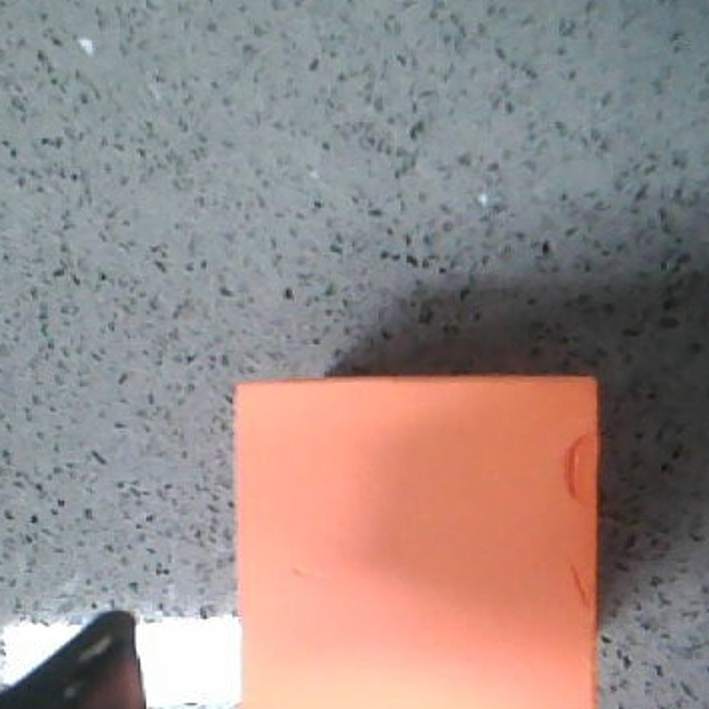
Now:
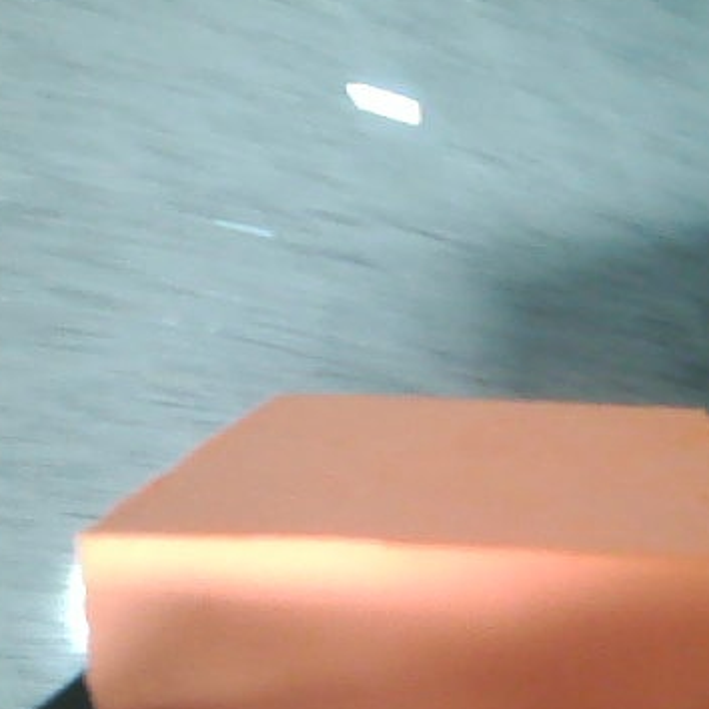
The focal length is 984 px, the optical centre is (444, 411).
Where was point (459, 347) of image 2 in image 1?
[152, 240]
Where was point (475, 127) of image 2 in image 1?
[145, 57]
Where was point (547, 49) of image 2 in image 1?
out of view
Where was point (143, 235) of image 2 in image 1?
out of view
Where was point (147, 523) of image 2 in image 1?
moved
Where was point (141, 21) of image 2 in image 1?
out of view
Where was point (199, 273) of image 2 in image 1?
out of view
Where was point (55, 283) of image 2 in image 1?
out of view
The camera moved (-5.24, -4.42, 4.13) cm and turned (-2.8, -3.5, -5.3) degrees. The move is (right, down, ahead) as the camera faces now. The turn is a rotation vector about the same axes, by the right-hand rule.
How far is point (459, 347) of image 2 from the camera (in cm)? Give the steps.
In image 1: (152, 240)
Lens distortion: small
Corrected for the turn = (152, 240) rotated by (2.8, 3.5, 5.3) degrees = (233, 170)
Parallax in x = 233 - 459 = -226 px
Pixels from centre = 233 - 444 = -211 px
Depth = (focal length * move right - pixels from centre * move ahead) / parallax = (984 * (-5.24) - (-211) * 4.13) / (-226) = (-5156.16 - (-871.43)) / (-226) = -4284.73 / (-226) = 19.0 cm
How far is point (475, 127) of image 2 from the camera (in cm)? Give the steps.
In image 1: (145, 57)
Lens distortion: small
Corrected for the turn = (145, 57) rotated by (2.8, 3.5, 5.3) degrees = (240, -16)
Parallax in x = 240 - 475 = -235 px
Pixels from centre = 240 - 444 = -204 px
Depth = (focal length * move right - pixels from centre * move ahead) / parallax = (984 * (-5.24) - (-204) * 4.13) / (-235) = (-5156.16 - (-842.52)) / (-235) = -4313.64 / (-235) = 18.4 cm
